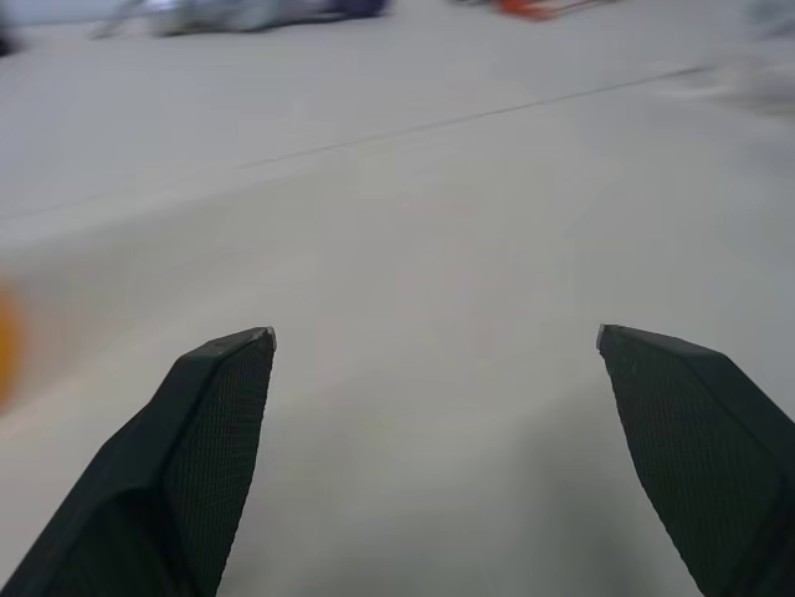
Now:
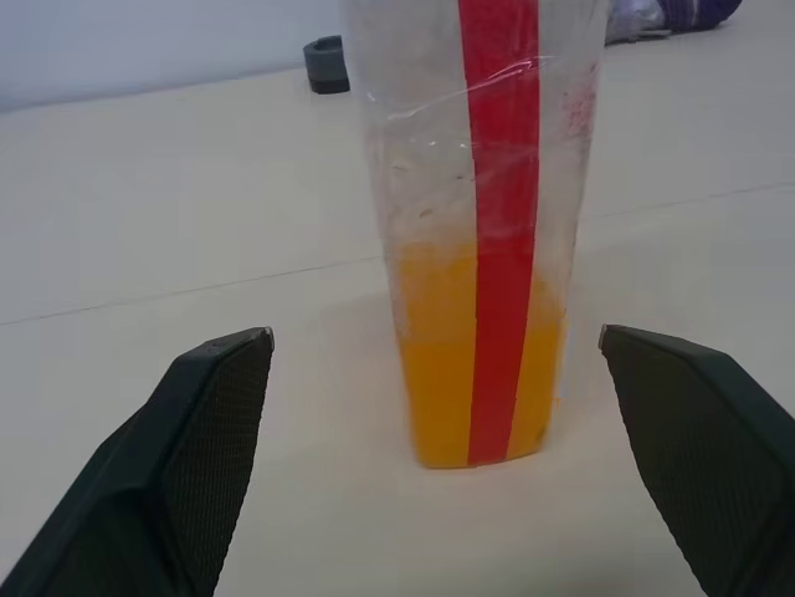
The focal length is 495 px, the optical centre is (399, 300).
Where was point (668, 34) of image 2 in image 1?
[336, 16]
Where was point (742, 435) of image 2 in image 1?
on the gripper
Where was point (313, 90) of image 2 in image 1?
out of view
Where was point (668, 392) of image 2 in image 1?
on the gripper
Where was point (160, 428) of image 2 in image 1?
on the gripper
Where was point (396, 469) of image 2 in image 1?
out of view
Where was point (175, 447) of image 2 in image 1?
on the gripper
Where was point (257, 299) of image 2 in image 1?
out of view
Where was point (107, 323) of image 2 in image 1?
out of view
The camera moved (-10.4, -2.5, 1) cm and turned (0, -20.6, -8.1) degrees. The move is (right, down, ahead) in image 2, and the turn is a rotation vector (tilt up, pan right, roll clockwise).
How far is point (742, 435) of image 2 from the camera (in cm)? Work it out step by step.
Same point in image 1: it moves with the camera, so can't triangulate
Depth by eye ≈ 6.3 cm
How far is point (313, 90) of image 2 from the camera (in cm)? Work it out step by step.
Same point in image 1: out of view, so can't triangulate
Depth by eye ≈ 46.5 cm
